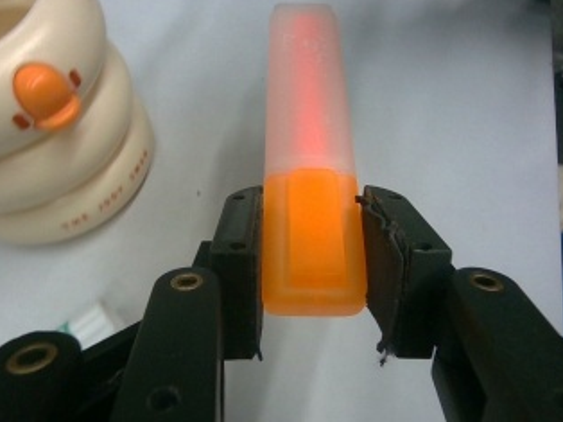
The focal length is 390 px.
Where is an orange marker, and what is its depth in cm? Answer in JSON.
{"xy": [314, 259], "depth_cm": 8.2}
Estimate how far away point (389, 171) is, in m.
0.21
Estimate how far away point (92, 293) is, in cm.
18.2
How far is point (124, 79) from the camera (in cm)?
17.2
